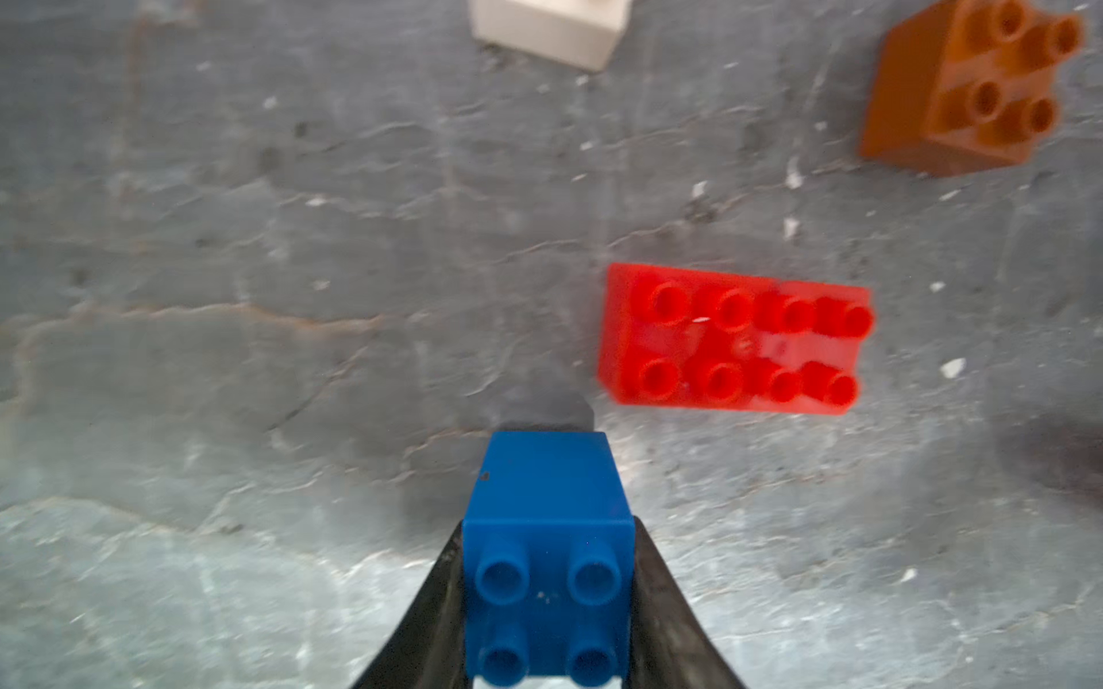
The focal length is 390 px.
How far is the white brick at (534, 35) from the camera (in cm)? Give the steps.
True span ≈ 3.5 cm
Endpoints: (473, 35), (623, 35)
Apparent span = 623 - 473 = 150 px
Depth = focal length × true span / apparent span = 390 × 3.5 / 150 = 9.1 cm
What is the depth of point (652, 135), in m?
0.102
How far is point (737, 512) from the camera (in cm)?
12.4
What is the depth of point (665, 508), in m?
0.120
